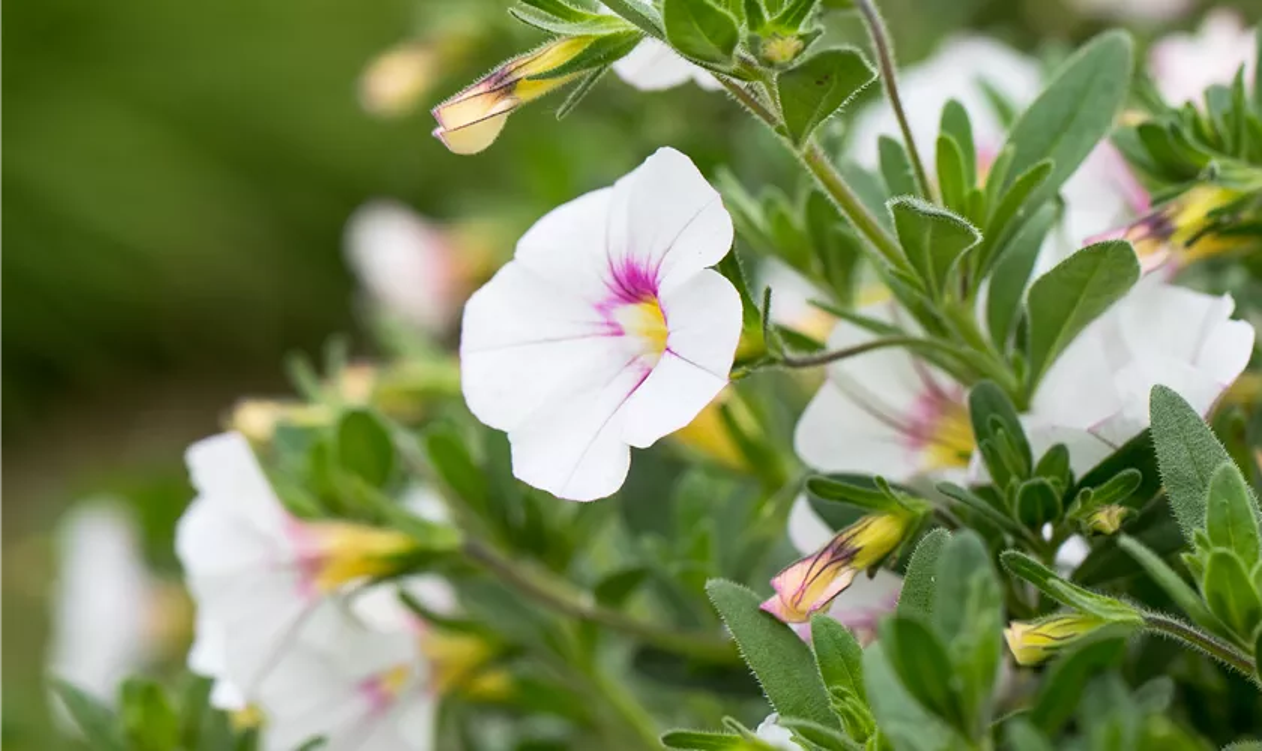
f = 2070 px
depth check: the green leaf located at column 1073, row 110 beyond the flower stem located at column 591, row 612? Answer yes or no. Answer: no
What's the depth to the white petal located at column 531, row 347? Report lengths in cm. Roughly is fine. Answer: 18 centimetres
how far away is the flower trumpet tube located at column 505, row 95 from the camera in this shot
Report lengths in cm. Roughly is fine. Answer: 18 centimetres
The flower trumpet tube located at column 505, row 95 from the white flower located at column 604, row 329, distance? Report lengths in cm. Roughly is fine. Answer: 2 centimetres
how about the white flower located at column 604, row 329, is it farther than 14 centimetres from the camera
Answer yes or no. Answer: yes
